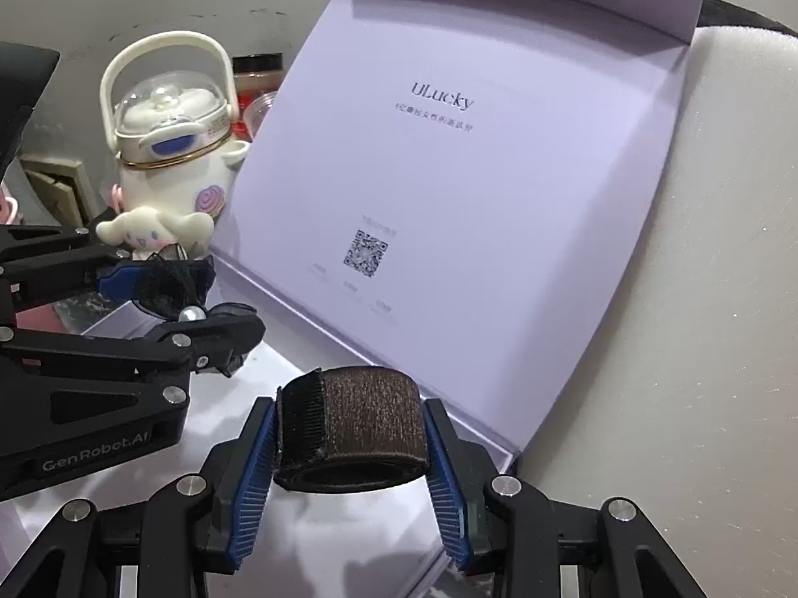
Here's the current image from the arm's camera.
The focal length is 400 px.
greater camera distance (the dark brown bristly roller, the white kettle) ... The white kettle
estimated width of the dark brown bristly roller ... 0.037 m
